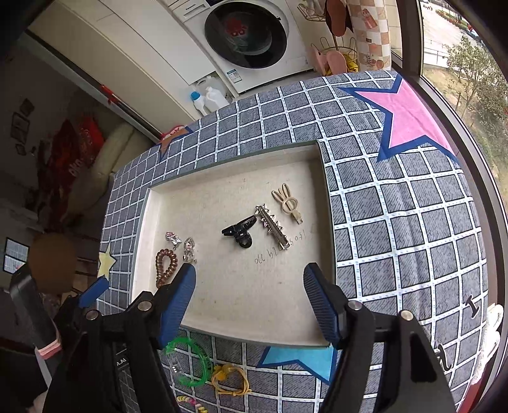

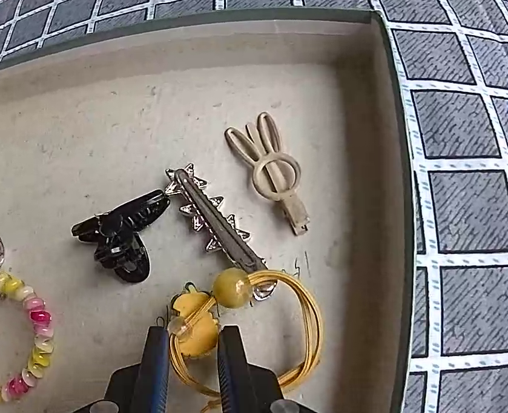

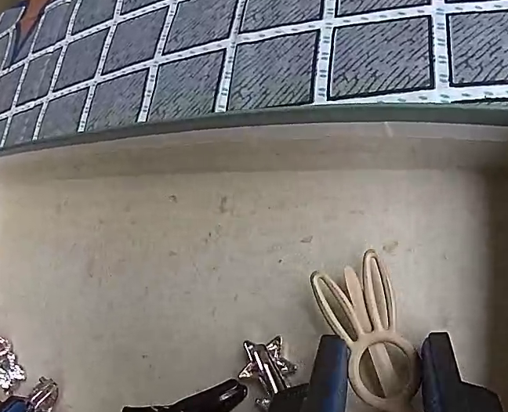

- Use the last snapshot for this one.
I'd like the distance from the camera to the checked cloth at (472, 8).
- About 6.0 inches.
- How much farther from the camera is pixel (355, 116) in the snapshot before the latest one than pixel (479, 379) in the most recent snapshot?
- 1.6 inches.
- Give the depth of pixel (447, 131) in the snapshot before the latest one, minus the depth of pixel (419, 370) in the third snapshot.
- 1.2 inches.
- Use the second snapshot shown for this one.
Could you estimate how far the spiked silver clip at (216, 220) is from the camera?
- About 5.5 inches.
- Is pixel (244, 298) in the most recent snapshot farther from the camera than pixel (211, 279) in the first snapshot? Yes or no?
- No.
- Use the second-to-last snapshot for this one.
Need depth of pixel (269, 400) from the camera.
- About 3.2 inches.
